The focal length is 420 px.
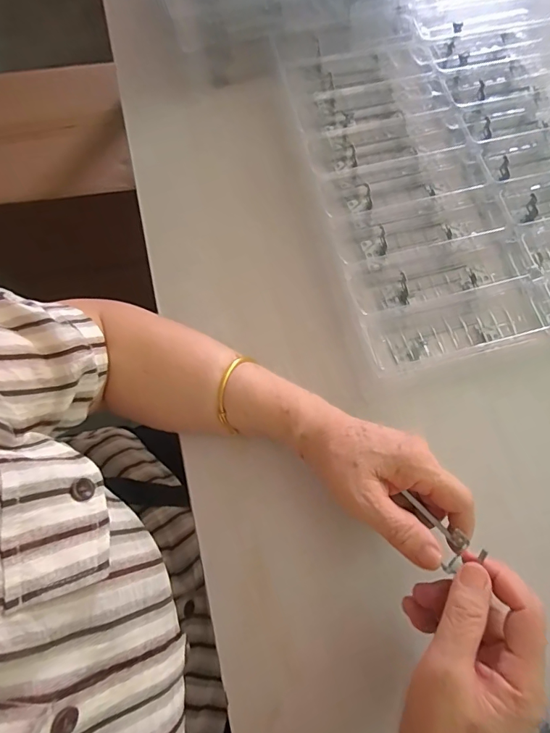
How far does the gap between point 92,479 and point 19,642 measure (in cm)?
8.1

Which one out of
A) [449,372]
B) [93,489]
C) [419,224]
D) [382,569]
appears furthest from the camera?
[419,224]

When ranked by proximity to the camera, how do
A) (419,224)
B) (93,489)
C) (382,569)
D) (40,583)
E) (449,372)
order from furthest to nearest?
(419,224) > (449,372) > (382,569) > (93,489) > (40,583)

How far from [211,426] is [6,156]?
0.86 m

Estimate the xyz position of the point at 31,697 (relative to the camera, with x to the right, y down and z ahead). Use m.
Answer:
(-0.109, 0.152, 0.212)

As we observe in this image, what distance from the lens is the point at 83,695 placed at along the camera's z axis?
0.23 metres

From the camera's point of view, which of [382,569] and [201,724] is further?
[201,724]

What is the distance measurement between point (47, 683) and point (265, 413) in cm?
19.5

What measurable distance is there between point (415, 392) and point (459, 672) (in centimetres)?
21.5

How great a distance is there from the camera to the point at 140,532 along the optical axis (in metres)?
0.29

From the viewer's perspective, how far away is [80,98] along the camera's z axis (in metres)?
0.94

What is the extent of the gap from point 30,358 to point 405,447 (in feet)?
0.84

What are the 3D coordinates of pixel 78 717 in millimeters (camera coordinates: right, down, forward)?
(-92, 170, 222)

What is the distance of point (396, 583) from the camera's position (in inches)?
12.59

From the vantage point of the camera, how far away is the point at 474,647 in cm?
23.8

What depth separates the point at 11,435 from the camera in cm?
25.6

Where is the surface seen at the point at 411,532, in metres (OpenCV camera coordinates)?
(0.094, 0.111, 0.278)

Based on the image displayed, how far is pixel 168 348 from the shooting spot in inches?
14.42

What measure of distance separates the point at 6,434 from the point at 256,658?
244 millimetres

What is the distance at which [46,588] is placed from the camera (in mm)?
222

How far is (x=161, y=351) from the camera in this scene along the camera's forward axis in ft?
1.20

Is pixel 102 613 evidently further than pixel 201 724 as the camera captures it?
No

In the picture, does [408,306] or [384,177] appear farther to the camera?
[384,177]
